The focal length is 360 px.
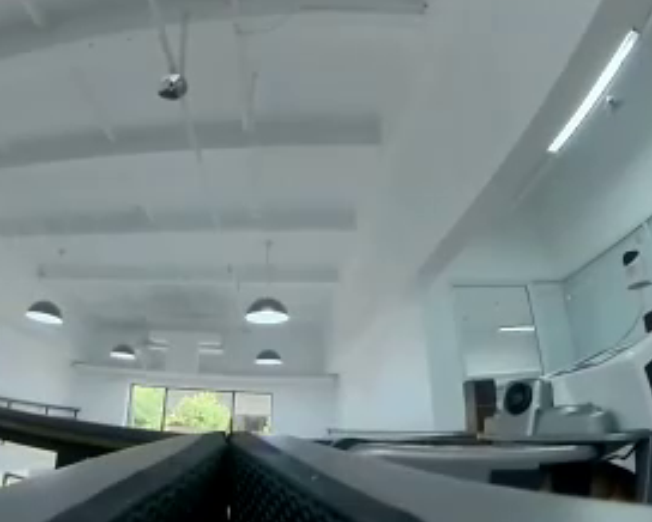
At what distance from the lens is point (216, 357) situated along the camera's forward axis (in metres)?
7.72

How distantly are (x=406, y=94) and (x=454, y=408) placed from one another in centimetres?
337.6

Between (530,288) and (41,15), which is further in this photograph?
(530,288)

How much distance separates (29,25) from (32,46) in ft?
0.70

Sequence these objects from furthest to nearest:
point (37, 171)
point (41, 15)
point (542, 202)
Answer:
point (542, 202)
point (37, 171)
point (41, 15)

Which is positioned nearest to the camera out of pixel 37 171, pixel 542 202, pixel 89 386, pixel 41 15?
pixel 41 15

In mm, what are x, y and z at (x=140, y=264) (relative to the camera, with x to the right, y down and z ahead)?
(-3455, 68, 6191)

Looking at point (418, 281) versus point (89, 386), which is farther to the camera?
point (89, 386)

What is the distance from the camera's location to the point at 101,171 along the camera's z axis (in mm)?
4132

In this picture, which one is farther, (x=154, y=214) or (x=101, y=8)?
(x=154, y=214)

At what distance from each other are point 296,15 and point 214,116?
150.7 centimetres

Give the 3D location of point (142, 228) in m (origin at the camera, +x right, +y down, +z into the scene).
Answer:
(-2.871, -0.530, 5.220)

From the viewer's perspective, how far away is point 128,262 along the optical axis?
6.04m

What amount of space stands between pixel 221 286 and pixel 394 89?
4.79 metres

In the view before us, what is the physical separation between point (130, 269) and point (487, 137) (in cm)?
618.0

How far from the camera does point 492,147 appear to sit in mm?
2291

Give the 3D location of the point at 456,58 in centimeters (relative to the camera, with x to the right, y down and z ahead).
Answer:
(104.9, -151.0, 261.4)

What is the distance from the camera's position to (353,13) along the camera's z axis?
2809mm

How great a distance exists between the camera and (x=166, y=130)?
384.3cm

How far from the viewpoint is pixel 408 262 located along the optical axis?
390.1 cm

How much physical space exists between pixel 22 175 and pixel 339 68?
442.9 cm

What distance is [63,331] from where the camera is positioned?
664.9 centimetres

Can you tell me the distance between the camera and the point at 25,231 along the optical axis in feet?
15.65
